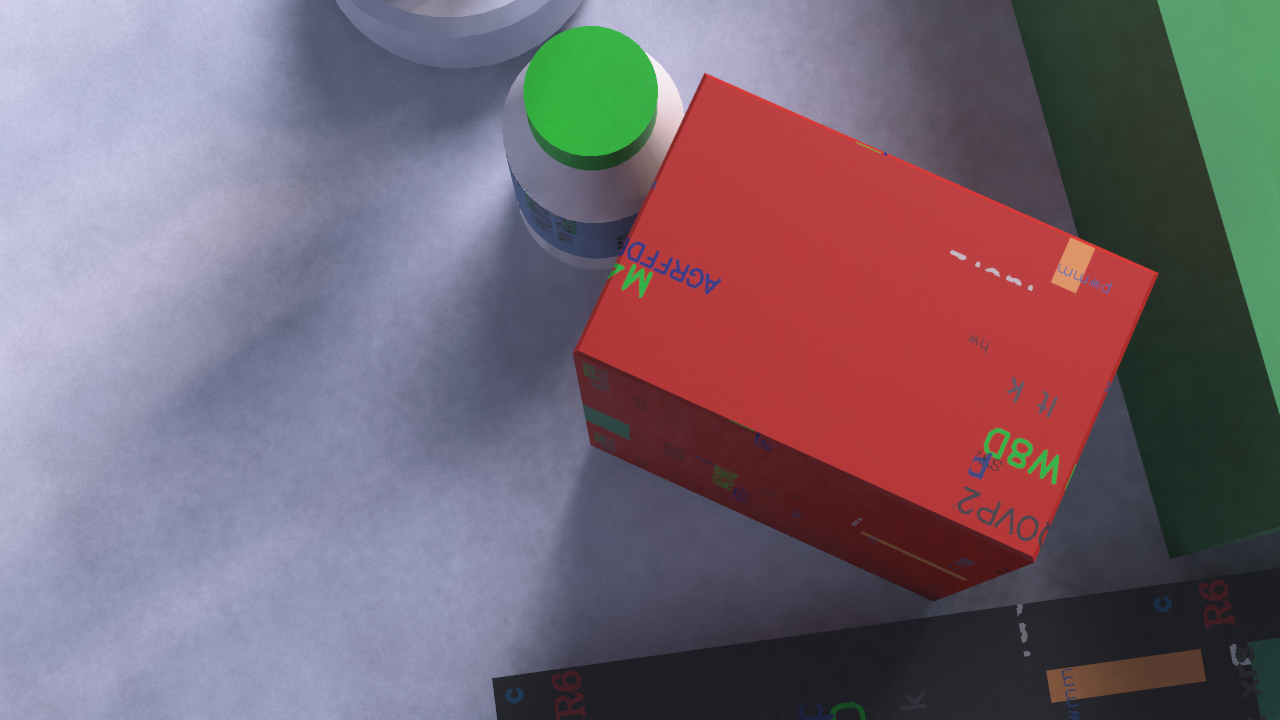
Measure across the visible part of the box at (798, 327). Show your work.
True span: about 9.6 cm
Endpoints: (621, 249), (1080, 452)
Span in the image = sqrt((1080 - 621)^2 + (452 - 249)^2) = 502 px
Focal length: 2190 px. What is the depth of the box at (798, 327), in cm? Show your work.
Depth = focal length * true span / span in the image = 2190 * 9.6 / 502 = 41.9 cm
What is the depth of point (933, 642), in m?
0.54
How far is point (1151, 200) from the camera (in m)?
0.50
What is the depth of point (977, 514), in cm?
41.8
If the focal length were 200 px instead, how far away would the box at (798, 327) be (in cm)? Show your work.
Depth = focal length * true span / span in the image = 200 * 9.6 / 502 = 3.8 cm
